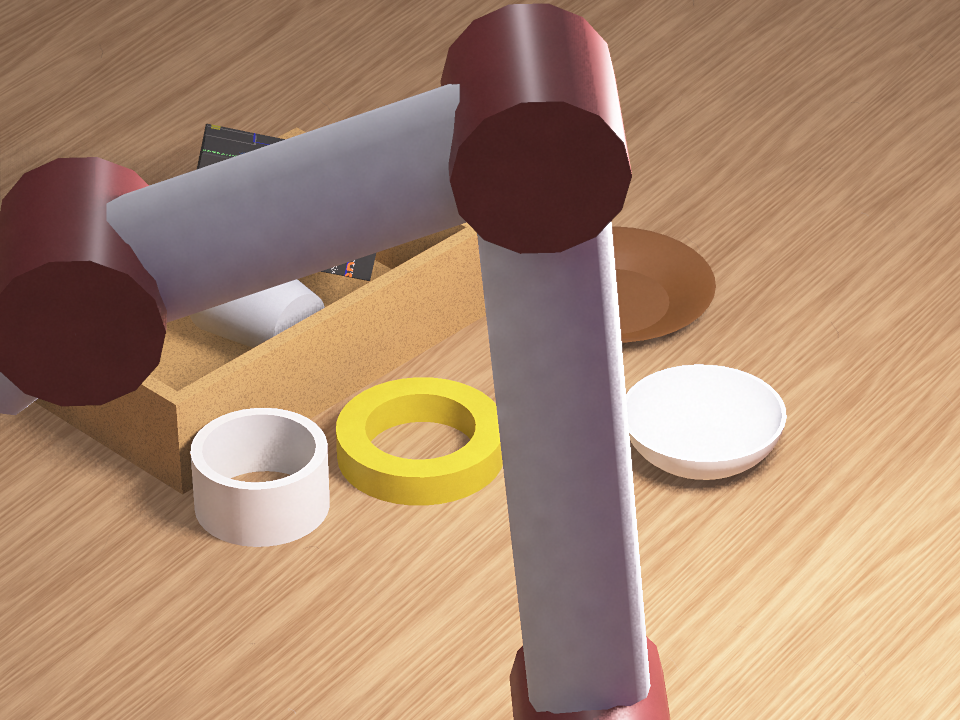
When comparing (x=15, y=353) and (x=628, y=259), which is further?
(x=628, y=259)

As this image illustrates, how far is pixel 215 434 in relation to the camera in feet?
7.572

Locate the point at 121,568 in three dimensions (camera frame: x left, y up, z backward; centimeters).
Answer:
(23.7, -13.8, -226.0)

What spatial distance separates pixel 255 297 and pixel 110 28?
1.697 ft

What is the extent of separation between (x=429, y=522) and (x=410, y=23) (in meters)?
0.676

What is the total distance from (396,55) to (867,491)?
678 millimetres

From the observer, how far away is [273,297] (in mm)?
2405

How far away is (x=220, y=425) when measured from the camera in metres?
2.309

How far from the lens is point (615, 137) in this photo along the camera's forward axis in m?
1.593

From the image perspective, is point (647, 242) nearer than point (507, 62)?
No

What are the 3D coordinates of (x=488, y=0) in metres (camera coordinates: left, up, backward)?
(-0.007, 0.302, -2.881)

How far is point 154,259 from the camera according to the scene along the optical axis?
5.340 ft

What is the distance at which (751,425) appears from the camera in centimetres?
236.6

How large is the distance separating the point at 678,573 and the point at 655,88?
0.624m

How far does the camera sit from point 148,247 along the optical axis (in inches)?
64.10

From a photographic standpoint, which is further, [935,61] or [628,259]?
[935,61]

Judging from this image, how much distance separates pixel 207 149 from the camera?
94.41 inches
